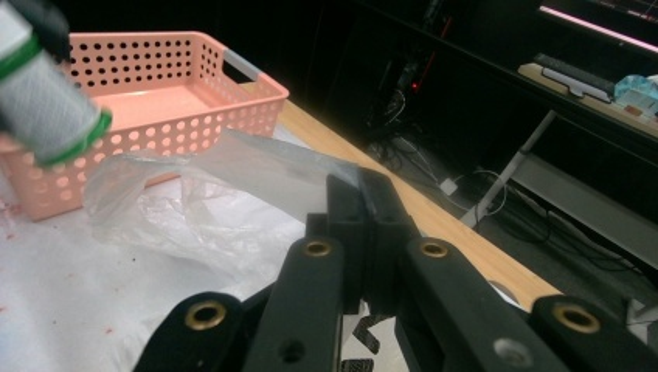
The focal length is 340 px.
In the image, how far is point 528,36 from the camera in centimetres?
152.2

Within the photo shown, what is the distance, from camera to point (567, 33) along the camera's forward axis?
1394 mm

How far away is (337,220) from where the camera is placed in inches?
3.23

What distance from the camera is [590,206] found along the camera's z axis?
1.387 meters

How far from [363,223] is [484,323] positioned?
0.036 meters

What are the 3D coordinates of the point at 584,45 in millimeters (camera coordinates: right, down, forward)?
(1036, -568, 1355)

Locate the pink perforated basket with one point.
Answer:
(179, 117)

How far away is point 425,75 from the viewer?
1.926 meters

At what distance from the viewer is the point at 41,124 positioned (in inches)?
4.95

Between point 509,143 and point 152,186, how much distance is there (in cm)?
154.1

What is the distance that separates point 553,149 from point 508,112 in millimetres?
245

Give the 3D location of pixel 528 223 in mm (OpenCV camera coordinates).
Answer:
(1025, 197, 1719)

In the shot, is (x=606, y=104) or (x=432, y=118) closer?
(x=606, y=104)

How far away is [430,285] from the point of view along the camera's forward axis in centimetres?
6.1

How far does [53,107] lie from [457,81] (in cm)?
187.0

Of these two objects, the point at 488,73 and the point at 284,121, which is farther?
the point at 488,73

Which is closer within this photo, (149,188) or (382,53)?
(149,188)

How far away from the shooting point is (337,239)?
8.1 centimetres
